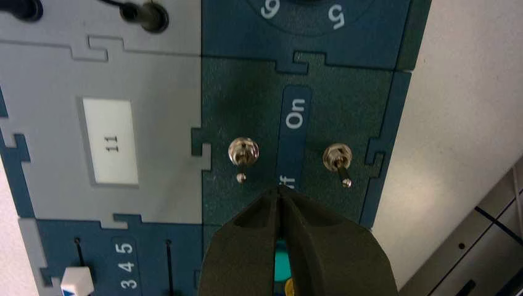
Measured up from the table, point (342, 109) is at 9 centimetres.
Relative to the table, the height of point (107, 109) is 9 centimetres.
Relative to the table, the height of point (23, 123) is 9 centimetres.
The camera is 23 centimetres above the table.
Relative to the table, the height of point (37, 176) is 9 centimetres.
